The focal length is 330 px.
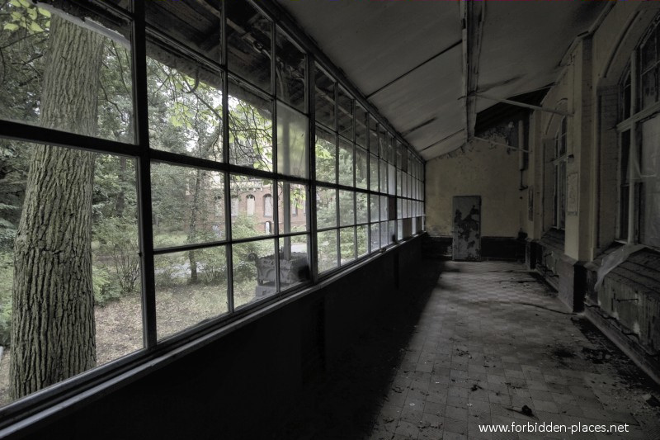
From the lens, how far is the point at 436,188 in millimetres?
10297

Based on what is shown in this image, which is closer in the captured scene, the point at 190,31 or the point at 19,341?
the point at 19,341

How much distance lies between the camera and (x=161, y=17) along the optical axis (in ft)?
5.20

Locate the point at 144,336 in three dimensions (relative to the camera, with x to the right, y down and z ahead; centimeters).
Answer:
(-80, 50, 141)

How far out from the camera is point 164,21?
1.62 metres

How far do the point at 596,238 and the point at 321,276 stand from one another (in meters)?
3.78

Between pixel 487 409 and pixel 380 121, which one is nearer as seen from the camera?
pixel 487 409

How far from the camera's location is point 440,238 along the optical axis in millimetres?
10266

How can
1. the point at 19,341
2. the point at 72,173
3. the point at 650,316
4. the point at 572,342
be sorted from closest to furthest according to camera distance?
the point at 19,341 < the point at 72,173 < the point at 650,316 < the point at 572,342

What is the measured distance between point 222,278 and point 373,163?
3.57m

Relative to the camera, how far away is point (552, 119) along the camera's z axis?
21.6 ft

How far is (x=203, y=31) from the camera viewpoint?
6.03 feet

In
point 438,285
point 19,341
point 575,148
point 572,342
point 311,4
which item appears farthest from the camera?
point 438,285

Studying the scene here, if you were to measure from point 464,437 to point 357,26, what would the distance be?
3.10 m

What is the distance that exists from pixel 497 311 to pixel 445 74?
3464 millimetres

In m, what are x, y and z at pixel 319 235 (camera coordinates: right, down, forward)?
(-0.10, 0.15, 3.08)

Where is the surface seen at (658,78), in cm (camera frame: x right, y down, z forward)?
(325, -140, 323)

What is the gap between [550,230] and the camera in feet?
23.1

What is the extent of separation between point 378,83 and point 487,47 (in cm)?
137

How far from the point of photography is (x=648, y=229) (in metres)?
3.46

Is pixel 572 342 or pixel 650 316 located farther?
pixel 572 342

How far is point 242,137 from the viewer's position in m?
2.11

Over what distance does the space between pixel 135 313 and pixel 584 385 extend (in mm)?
3427
